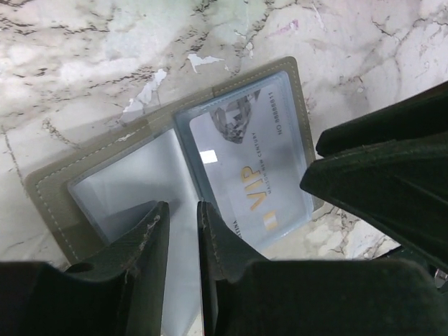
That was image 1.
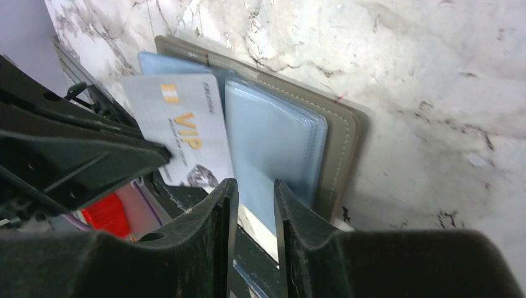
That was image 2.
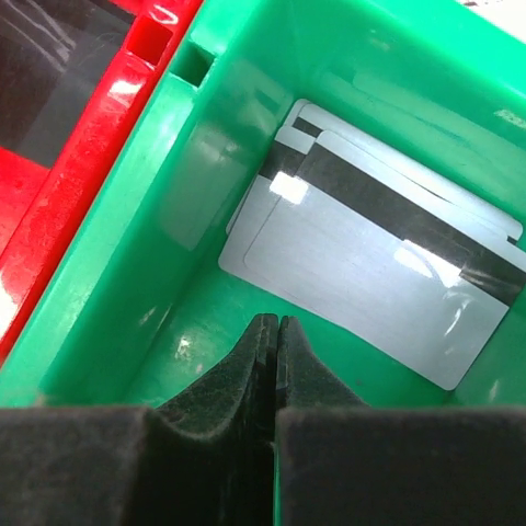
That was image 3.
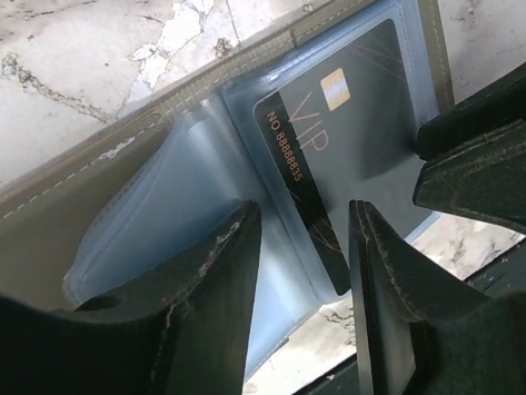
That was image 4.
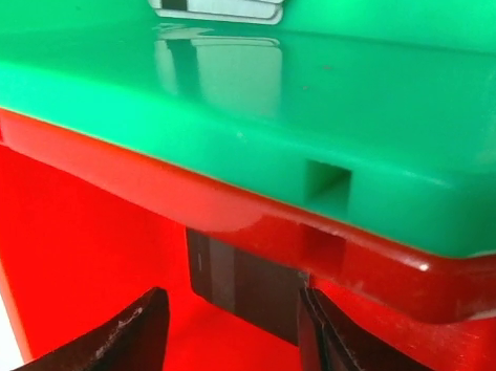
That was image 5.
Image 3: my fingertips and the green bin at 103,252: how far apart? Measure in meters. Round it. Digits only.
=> 0.07
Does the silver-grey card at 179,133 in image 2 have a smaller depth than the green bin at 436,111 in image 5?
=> No.
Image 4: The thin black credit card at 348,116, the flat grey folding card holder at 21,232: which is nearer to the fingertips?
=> thin black credit card
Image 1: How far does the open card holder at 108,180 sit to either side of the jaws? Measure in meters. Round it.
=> left 0.04
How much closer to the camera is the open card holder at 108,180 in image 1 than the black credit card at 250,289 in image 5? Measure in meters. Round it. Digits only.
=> 0.04
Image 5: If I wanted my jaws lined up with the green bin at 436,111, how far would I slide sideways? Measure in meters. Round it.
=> right 0.03
